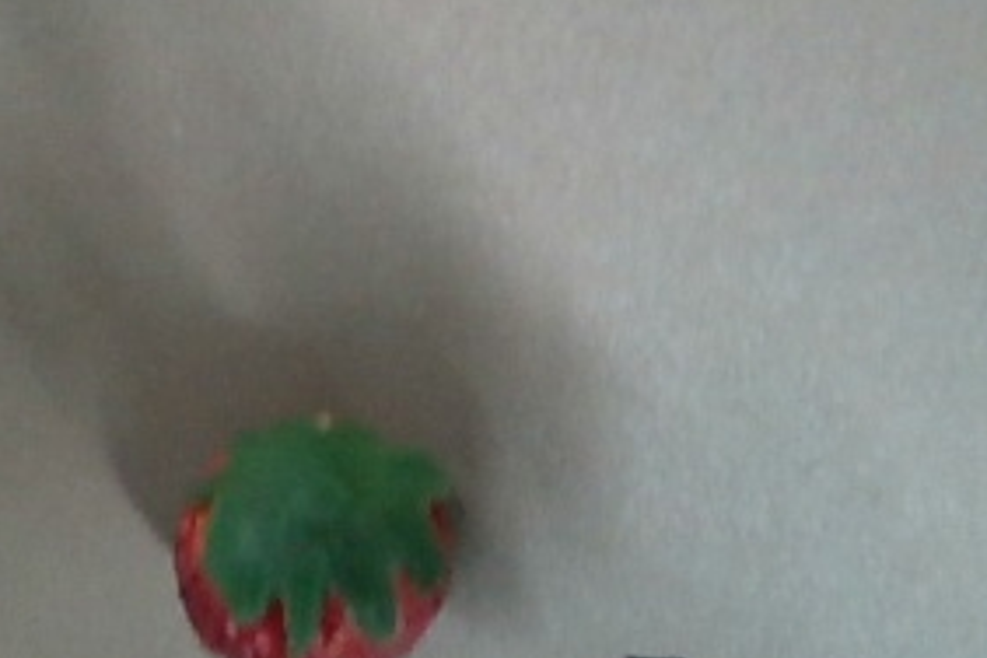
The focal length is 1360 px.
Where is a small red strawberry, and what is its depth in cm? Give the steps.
Pixel: (316, 537)
Edge pixels: (206, 494), (425, 626)
Size in the image = √((425 - 206)² + (626 - 494)²) = 256 px
Real size ≈ 2.8 cm
Depth = focal length · real size / size in the image = 1360 · 2.8 / 256 = 14.9 cm
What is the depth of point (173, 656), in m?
0.173
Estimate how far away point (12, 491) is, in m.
0.168
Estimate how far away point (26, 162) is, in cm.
16.0
